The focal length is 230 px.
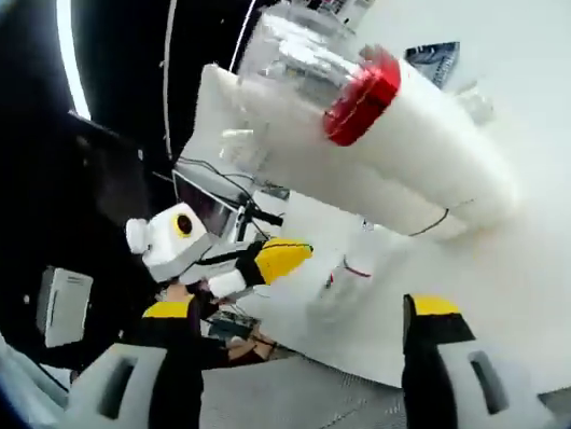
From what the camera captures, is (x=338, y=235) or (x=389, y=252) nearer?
(x=389, y=252)

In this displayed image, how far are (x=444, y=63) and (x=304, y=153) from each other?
239mm

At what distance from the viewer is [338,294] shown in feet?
0.870

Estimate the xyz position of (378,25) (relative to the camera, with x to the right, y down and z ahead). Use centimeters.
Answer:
(25.9, -53.9, 43.9)

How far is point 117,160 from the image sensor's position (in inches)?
20.17

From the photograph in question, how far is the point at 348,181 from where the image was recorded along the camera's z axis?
0.352 ft

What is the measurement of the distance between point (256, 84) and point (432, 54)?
28.1 cm

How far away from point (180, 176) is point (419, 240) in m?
0.659

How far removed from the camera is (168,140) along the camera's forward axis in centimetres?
366.3

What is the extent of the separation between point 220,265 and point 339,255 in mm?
157

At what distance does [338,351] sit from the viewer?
0.216 meters

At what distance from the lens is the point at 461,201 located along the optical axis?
83 mm

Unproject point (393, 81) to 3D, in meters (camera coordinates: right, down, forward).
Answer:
(0.033, -0.040, 0.055)

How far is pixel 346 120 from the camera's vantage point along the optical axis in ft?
0.225

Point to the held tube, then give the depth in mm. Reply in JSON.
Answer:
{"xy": [363, 274], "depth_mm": 232}

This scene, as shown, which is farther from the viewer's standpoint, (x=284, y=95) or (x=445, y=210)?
(x=445, y=210)

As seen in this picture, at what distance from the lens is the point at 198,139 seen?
0.118 meters

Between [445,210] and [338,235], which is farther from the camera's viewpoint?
[338,235]
